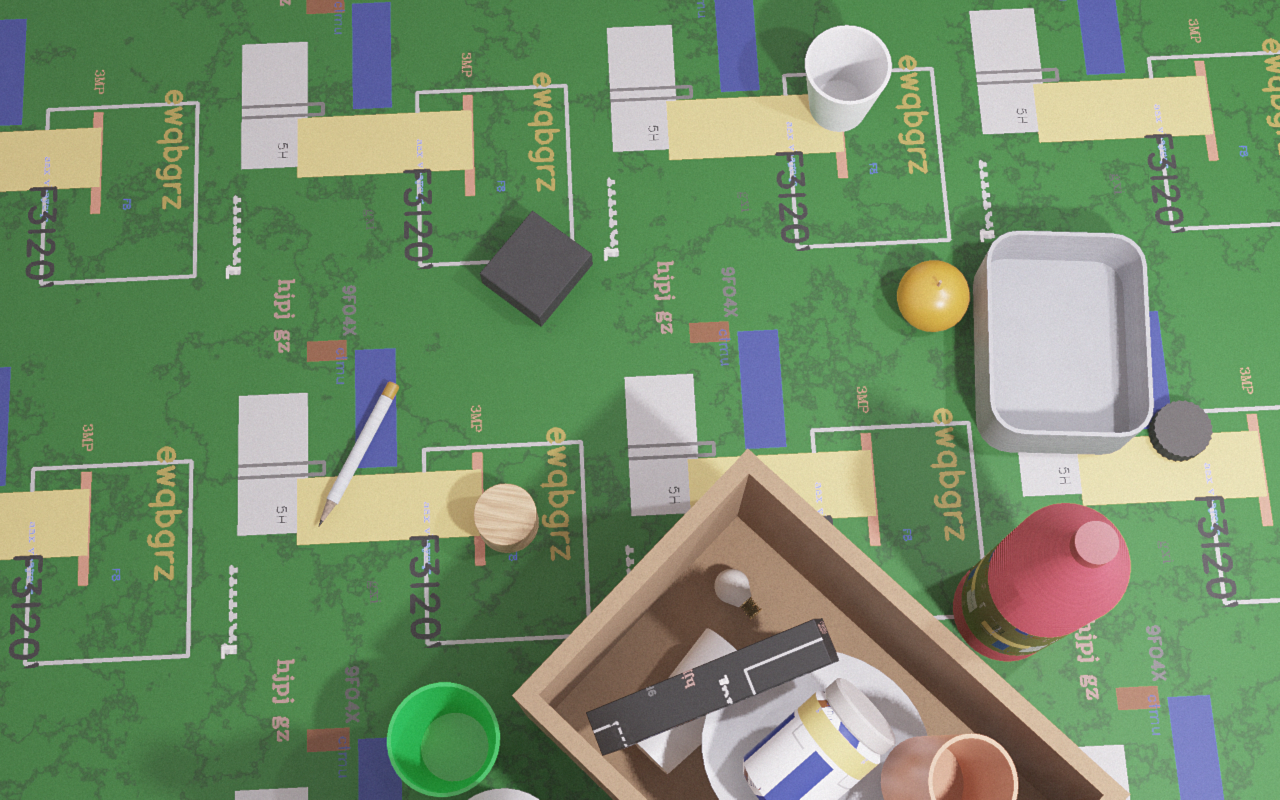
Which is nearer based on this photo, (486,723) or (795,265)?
(486,723)

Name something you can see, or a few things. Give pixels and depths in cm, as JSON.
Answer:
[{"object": "bin", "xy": [1062, 343], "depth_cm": 154.2}, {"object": "cup", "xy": [443, 739], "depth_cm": 145.0}]

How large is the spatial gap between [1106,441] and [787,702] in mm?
355

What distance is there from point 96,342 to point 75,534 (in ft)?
0.568

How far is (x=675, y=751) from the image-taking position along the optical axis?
1.396 meters

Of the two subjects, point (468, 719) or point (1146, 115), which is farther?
point (1146, 115)

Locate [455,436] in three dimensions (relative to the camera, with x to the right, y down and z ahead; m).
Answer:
(-0.161, 0.032, 1.522)

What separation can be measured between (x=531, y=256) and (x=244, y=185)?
27.8 cm

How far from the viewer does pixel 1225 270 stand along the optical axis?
1.563 meters

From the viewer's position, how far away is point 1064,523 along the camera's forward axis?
1227 mm

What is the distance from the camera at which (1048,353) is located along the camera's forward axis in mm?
1539

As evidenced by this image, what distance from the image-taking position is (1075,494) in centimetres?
150.9

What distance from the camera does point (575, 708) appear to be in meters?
1.457

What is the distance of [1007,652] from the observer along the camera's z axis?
1.421 m

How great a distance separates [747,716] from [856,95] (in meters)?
0.589

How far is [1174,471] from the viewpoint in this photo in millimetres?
1514

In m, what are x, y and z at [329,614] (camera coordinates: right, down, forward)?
(-0.264, 0.183, 1.481)

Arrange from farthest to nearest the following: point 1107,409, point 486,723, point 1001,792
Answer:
1. point 1107,409
2. point 486,723
3. point 1001,792
